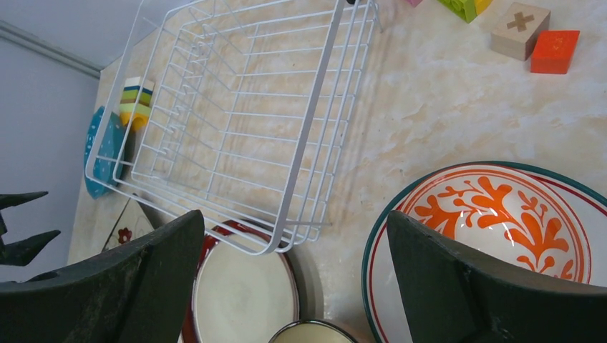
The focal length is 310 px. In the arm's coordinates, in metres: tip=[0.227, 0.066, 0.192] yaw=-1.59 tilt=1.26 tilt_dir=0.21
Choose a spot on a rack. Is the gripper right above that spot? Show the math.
Rack: pixel (255, 67)
Where the gripper would land: (408, 245)
Error right in the image ≈ -0.203 m
Error up in the image ≈ 0.279 m
Image right, in the arm's axes = (cos(yaw), sin(yaw)) = (cos(-1.59), sin(-1.59)) = (-0.019, -1.000)
Image up, in the arm's axes = (-sin(yaw), cos(yaw)) = (1.000, -0.019)
Move = error right × image right + error up × image up = -0.203 × (-0.019, -1.000) + 0.279 × (1.000, -0.019) = (0.283, 0.198) m
Goal = tip + move = (0.227, 0.066) + (0.283, 0.198) = (0.510, 0.264) m
Length of the move = √(0.283² + 0.198²) = 0.345 m
Lined up (within 0.02 m)? 0.345 ≥ 0.02, so no
